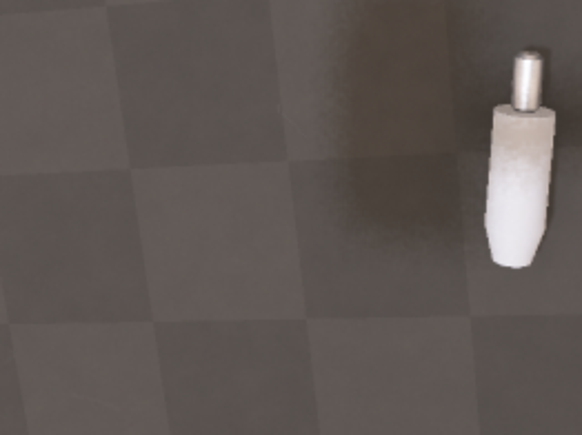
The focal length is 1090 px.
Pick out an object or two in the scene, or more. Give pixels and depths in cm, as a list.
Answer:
- plug (520, 167): 20.0 cm

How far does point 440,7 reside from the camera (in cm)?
20.6

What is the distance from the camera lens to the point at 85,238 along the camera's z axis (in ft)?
0.788

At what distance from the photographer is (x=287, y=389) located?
239 millimetres

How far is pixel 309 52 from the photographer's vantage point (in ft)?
0.706
